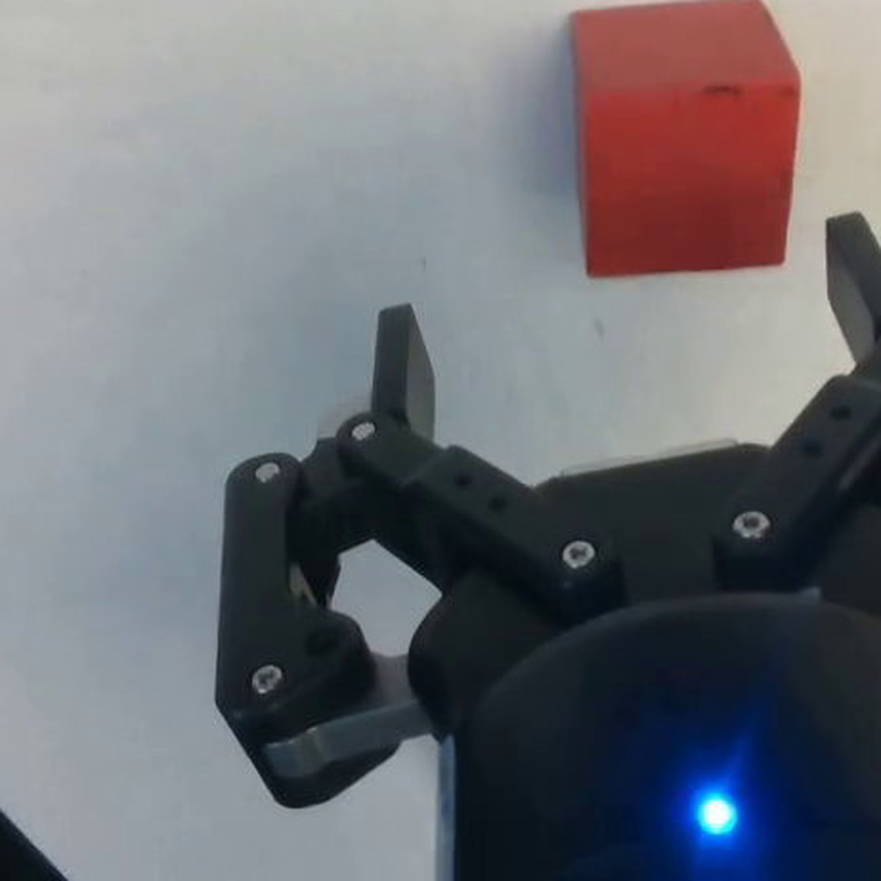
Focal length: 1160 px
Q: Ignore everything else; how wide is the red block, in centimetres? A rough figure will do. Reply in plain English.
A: I'd estimate 5 cm.
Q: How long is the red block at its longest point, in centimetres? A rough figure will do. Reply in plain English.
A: I'd guess 7 cm.
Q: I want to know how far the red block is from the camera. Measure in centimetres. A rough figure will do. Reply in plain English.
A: It's 26 cm away.
